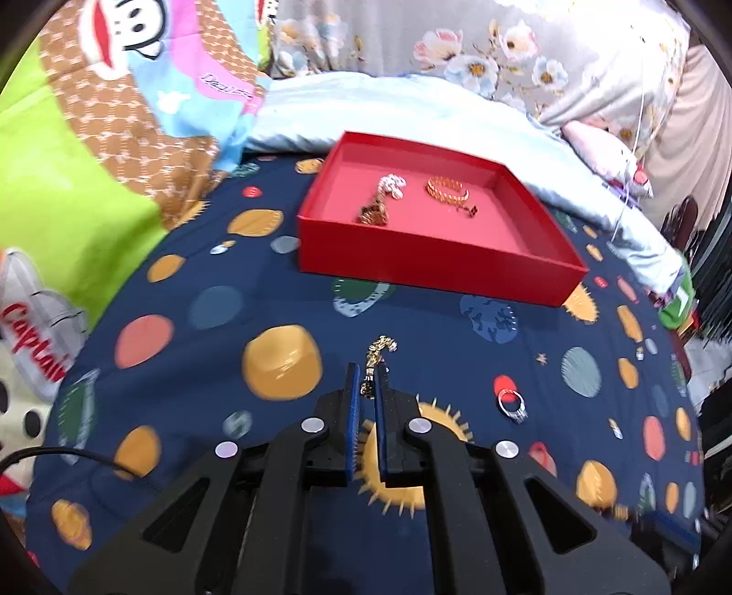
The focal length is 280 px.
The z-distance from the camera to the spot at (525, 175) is 37.6 centimetres.
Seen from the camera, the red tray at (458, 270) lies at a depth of 19.7 centimetres.
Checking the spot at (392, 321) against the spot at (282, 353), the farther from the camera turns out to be the spot at (392, 321).
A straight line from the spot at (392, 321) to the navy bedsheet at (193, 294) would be 14.8 centimetres long.
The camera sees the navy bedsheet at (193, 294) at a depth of 18.2 centimetres.
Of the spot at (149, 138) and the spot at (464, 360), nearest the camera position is the spot at (464, 360).
